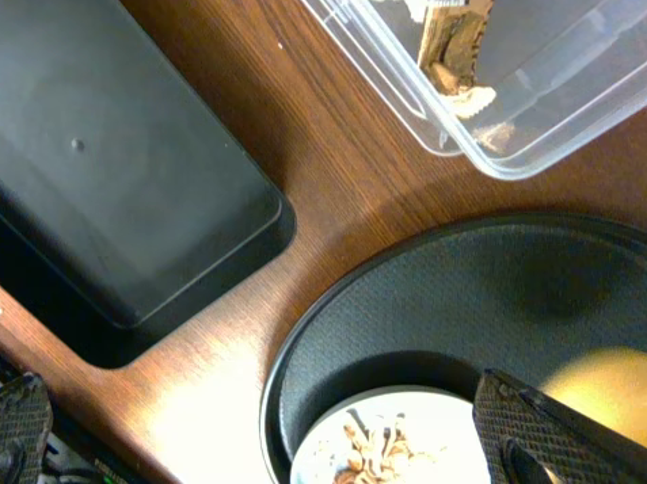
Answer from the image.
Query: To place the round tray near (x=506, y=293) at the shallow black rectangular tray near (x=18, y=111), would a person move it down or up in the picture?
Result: up
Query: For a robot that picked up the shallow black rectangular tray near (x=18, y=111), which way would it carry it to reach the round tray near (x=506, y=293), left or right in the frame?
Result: right
